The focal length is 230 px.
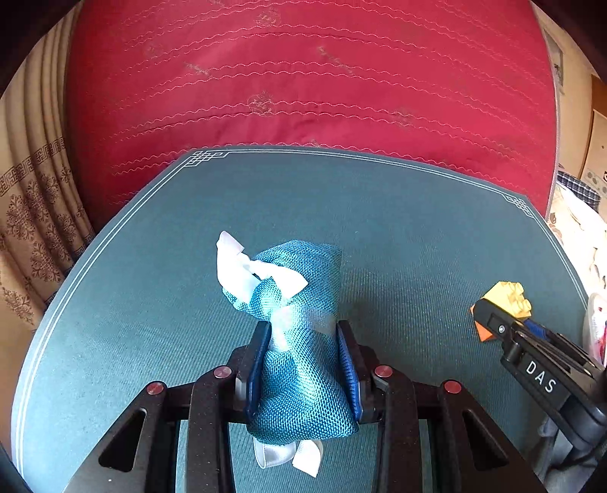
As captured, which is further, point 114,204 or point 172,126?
point 114,204

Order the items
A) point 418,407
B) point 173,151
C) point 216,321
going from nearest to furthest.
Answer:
1. point 418,407
2. point 216,321
3. point 173,151

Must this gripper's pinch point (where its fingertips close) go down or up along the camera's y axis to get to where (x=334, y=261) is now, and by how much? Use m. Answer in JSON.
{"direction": "up", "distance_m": 0.038}

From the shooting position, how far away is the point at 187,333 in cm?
15.4

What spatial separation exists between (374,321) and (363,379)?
97 mm

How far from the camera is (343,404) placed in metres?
0.071

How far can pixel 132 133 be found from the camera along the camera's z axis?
0.427 meters

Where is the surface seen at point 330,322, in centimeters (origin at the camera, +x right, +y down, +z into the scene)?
(1.1, 2.5, 10.1)

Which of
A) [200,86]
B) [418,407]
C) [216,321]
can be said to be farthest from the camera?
[200,86]

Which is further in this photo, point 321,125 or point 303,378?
point 321,125

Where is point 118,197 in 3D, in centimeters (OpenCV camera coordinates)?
(-59.4, -22.3, 54.8)

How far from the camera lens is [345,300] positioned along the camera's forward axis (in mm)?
177

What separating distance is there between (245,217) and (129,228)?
163 millimetres

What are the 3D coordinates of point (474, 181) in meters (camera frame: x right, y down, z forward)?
(0.334, -0.168, 0.350)

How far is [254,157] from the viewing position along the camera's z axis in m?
0.366

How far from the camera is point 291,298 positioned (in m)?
0.101

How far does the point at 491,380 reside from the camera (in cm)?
12.1

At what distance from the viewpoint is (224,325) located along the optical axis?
160mm

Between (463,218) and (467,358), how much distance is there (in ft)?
0.673

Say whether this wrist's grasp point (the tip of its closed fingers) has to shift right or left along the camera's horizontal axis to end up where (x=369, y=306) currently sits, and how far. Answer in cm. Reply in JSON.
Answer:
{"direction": "right", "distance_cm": 5.0}

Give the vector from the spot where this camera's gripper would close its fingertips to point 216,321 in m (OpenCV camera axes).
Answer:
(-0.065, 0.006, 0.032)

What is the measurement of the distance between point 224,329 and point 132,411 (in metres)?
0.108

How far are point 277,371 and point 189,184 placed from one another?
1.061ft

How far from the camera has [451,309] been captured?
169mm

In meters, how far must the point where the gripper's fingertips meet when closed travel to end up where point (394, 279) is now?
0.101

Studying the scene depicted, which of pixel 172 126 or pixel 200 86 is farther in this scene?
pixel 172 126

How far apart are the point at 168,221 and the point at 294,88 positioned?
1.284 ft
